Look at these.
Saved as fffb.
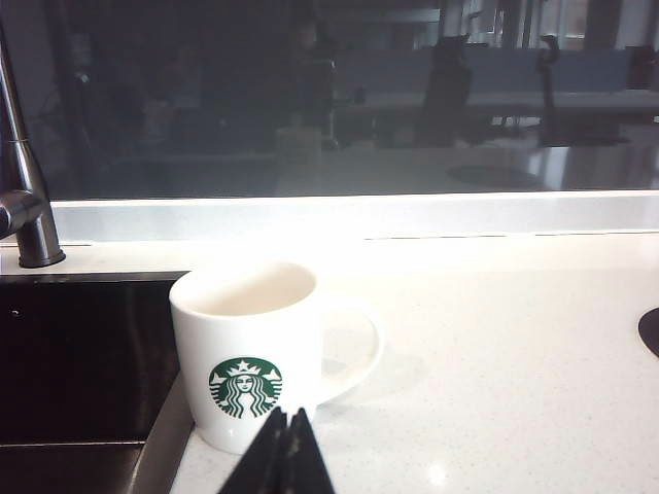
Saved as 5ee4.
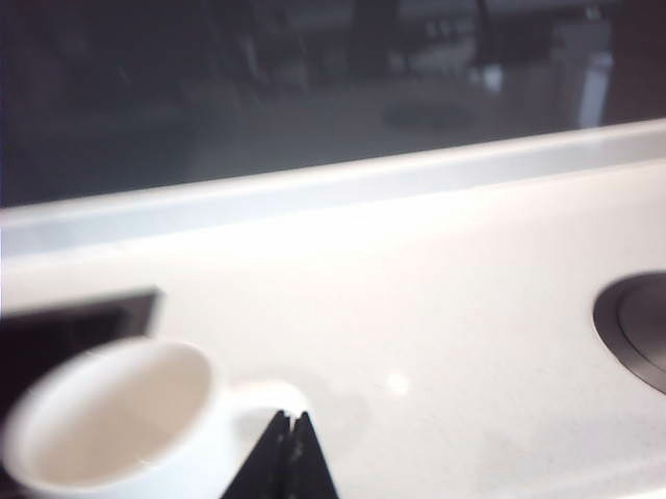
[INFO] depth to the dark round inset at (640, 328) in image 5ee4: 350 millimeters
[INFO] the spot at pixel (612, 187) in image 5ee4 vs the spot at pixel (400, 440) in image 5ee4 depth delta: 292 millimeters
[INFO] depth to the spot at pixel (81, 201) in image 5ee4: 515 millimeters
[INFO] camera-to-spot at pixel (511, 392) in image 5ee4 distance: 311 millimeters
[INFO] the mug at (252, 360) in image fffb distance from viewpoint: 262 millimeters
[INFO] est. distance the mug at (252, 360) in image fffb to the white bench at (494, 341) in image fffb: 218 millimeters
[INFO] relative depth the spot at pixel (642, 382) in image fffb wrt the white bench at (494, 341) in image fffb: -55 millimeters
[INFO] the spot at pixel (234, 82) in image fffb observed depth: 574 millimeters
